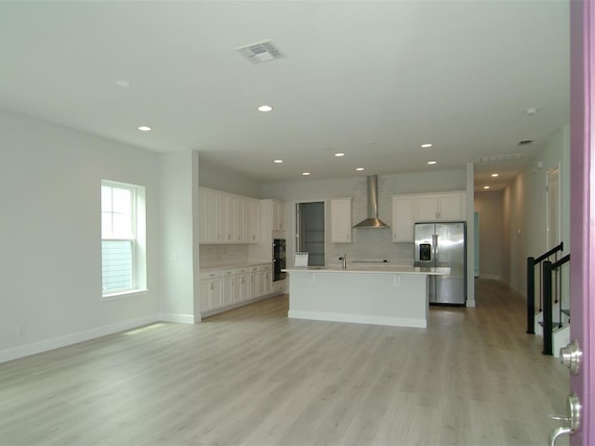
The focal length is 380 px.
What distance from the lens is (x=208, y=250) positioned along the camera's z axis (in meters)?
7.62

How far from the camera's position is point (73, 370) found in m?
3.98

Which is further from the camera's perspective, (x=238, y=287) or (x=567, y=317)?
(x=238, y=287)

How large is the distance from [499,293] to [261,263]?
19.4ft

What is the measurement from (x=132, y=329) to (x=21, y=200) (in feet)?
8.18

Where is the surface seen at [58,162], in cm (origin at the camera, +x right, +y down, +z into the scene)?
(-313, -80, 487)

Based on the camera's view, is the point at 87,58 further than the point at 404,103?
No

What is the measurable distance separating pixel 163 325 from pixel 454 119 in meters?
5.27

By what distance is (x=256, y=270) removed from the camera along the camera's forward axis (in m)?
8.31

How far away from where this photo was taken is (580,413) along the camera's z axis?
0.84 meters

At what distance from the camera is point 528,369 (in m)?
3.98

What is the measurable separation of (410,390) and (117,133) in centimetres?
485

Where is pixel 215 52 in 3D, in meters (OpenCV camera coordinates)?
(-0.65, -1.35, 2.97)

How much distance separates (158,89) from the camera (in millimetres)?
3661

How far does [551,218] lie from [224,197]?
5.81 m

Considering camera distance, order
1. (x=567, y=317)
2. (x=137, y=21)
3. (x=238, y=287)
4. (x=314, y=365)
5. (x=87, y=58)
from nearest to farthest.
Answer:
(x=137, y=21) < (x=87, y=58) < (x=314, y=365) < (x=567, y=317) < (x=238, y=287)

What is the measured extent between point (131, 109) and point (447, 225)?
20.3ft

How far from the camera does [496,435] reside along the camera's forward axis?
2641mm

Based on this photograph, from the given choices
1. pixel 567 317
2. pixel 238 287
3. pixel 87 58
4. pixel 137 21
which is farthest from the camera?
pixel 238 287

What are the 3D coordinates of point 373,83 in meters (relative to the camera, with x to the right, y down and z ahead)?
(0.73, -1.33, 3.61)

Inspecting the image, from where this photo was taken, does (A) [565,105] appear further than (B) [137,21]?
Yes

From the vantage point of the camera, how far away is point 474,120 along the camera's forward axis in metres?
4.76

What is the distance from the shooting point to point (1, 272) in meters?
4.21
